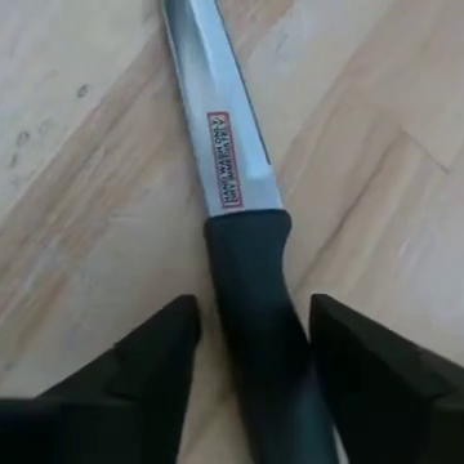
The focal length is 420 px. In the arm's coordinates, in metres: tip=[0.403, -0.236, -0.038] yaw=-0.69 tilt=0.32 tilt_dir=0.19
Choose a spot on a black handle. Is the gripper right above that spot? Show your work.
Black handle: at (254, 279)
Where the gripper would land: (245, 309)
Offset right in the image ≈ 0.000 m
Offset up in the image ≈ 0.010 m
Image right, in the arm's axes = (cos(yaw), sin(yaw)) = (cos(-0.69), sin(-0.69)) = (0.771, -0.637)
Image up, in the arm's axes = (-sin(yaw), cos(yaw)) = (0.637, 0.771)
Move = offset right × image right + offset up × image up = 0.000 × (0.771, -0.637) + 0.010 × (0.637, 0.771) = (0.006, 0.008) m
Target = tip + move = (0.403, -0.236) + (0.006, 0.008) = (0.409, -0.228) m
Length of the move = √(0.006² + 0.008²) = 0.010 m
Lined up (within 0.02 m)? 0.010 < 0.02, so yes
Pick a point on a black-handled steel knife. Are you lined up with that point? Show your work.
Black-handled steel knife: at (237, 193)
Where the gripper would land: (245, 309)
Offset right in the image ≈ -0.004 m
Offset up in the image ≈ 0.030 m
Image right, in the arm's axes = (cos(yaw), sin(yaw)) = (cos(-0.69), sin(-0.69)) = (0.771, -0.637)
Image up, in the arm's axes = (-sin(yaw), cos(yaw)) = (0.637, 0.771)
Move = offset right × image right + offset up × image up = -0.004 × (0.771, -0.637) + 0.030 × (0.637, 0.771) = (0.016, 0.026) m
Target = tip + move = (0.403, -0.236) + (0.016, 0.026) = (0.419, -0.210) m
Length of the move = √(0.016² + 0.026²) = 0.031 m
Lined up (within 0.02 m)? 0.031 ≥ 0.02, so no
